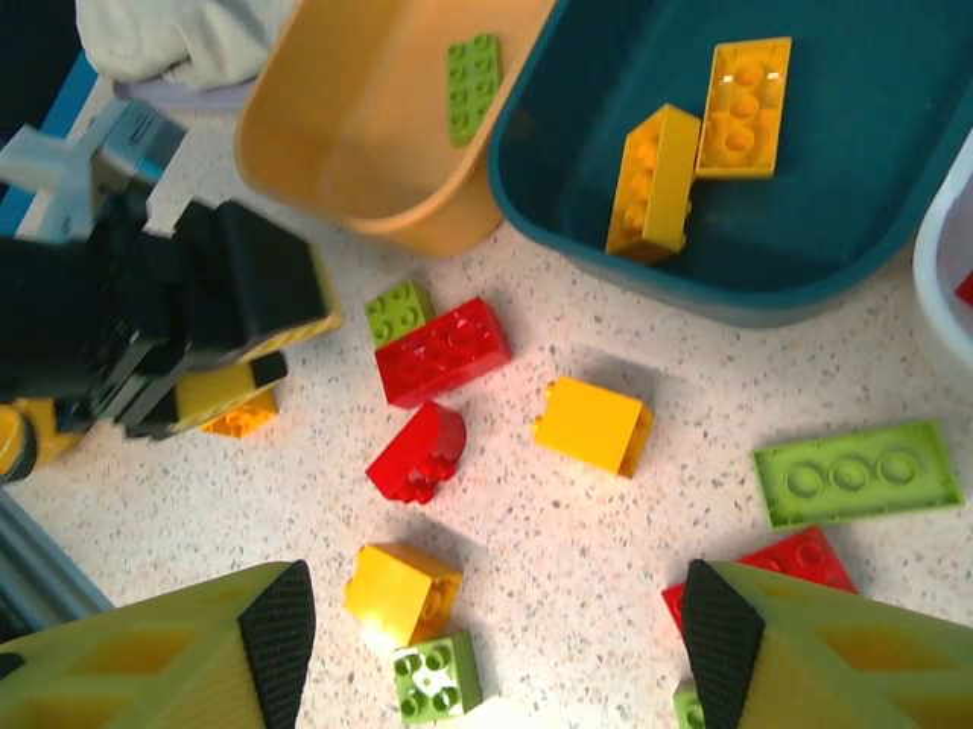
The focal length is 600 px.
Would a 10 centimetres advance of the TCP along its approach vector fall short of the teal tray at x=852, y=183?
yep
Would a 24 centimetres advance of the TCP along its approach vector fall short of the yellow-orange tray at x=365, y=137?
yep
Would a 20 centimetres advance of the TCP along its approach vector fall short of the flat green brick at x=856, y=474?
nope
Would a 10 centimetres advance of the TCP along its approach vector fall short of the yellow brick at x=593, y=427?
yep
How far to the side of the end effector does the flat green brick at x=856, y=474 lie? Report lengths in cm.
right 13.7 centimetres
